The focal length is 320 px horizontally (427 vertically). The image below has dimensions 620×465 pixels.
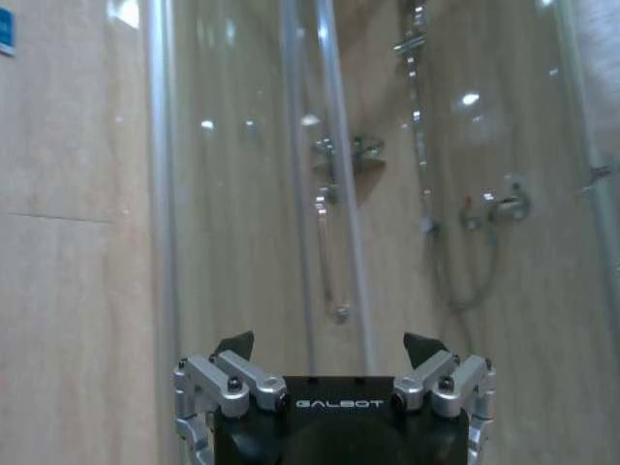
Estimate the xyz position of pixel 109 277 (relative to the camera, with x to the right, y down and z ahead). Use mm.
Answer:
(-377, 58, 583)

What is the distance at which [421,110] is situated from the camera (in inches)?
43.38

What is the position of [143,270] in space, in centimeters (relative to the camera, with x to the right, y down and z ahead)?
(-34.0, 5.2, 63.1)

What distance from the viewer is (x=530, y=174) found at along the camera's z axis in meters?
0.91

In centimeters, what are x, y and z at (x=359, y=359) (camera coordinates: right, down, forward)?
(6.0, 12.4, 42.6)

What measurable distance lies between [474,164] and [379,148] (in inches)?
13.14

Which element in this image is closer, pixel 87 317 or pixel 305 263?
pixel 305 263

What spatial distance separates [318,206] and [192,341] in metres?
0.36

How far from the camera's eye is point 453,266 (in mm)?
1023

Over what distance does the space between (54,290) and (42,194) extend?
0.395ft

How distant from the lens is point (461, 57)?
1035 millimetres

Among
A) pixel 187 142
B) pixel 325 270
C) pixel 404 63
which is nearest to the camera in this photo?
pixel 325 270

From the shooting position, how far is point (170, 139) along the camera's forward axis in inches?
26.47

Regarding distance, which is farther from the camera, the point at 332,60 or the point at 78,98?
the point at 78,98

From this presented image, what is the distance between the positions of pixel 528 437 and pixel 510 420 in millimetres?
49

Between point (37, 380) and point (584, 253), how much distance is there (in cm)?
118.2

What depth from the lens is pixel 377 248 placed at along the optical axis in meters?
1.18

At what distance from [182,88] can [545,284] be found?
1.00 metres

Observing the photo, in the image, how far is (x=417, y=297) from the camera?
108.2 cm

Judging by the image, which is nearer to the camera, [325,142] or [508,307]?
[325,142]

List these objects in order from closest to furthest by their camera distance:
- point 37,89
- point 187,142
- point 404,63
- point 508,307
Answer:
point 37,89 → point 187,142 → point 508,307 → point 404,63

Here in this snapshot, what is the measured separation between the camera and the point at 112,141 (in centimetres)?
61.9

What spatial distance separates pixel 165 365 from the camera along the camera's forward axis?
0.61m
